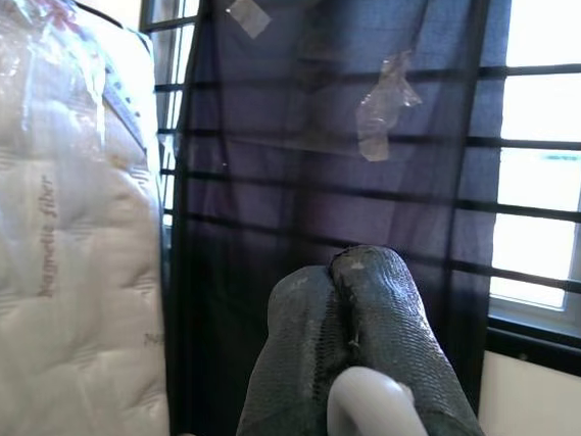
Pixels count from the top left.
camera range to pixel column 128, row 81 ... 90.3 cm
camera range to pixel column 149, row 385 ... 89.1 cm
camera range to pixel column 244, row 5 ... 85.8 cm
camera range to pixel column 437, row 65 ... 67.8 cm
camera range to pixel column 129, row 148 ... 90.4 cm
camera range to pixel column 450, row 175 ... 66.2 cm
